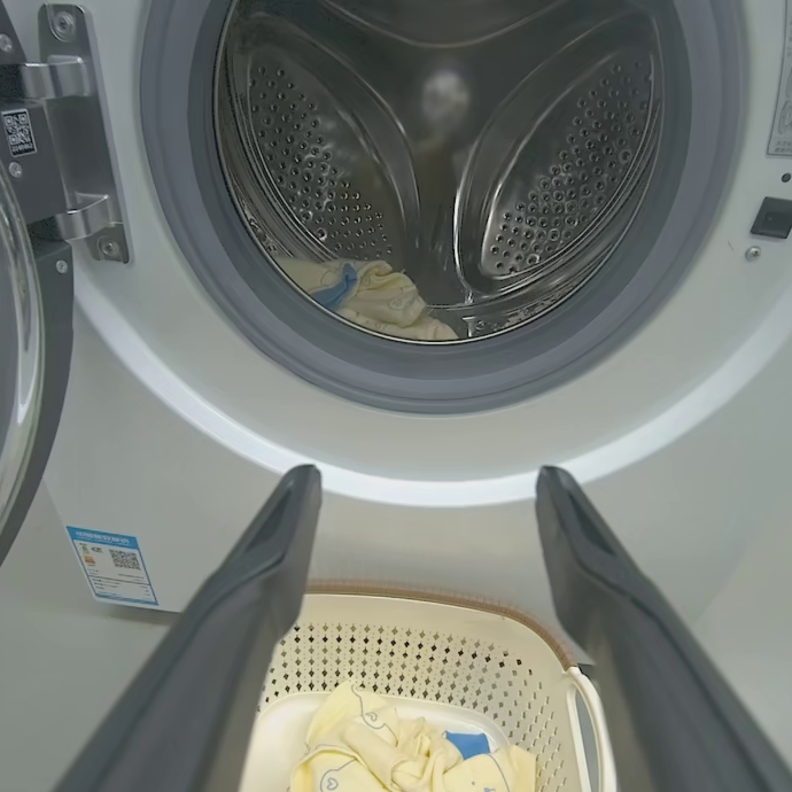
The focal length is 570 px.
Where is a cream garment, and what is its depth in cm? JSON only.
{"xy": [383, 776], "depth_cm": 43.2}
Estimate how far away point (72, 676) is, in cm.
54.6
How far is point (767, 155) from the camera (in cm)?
30.4
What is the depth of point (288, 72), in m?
0.338
